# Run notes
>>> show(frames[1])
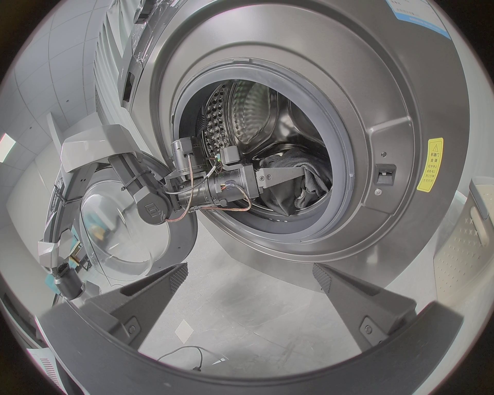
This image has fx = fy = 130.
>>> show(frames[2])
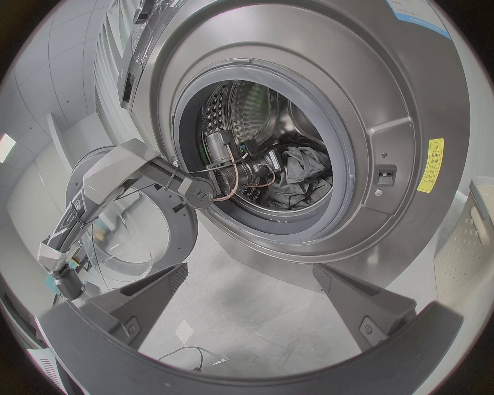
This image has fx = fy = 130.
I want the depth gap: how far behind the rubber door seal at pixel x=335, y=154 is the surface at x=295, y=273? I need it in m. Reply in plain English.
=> The surface at x=295, y=273 sits 0.233 m further back.
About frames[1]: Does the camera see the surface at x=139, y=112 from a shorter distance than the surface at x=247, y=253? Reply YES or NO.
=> YES
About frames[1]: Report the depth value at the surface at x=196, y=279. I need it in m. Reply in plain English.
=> 0.630 m from the camera.
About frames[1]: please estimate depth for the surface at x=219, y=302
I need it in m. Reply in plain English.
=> That's 0.488 m.
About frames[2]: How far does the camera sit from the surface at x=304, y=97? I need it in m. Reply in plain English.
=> Around 0.096 m.
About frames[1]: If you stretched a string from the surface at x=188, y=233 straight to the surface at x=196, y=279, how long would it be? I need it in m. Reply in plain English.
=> Best guess: 0.443 m.
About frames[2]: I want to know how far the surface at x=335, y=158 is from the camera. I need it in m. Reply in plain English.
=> Roughly 0.116 m.
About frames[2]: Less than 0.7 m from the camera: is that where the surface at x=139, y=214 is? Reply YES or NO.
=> YES
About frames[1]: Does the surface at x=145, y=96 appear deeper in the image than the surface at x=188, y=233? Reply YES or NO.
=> NO
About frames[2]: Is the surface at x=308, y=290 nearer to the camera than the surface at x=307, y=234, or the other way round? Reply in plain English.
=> The surface at x=307, y=234 is the nearer one.
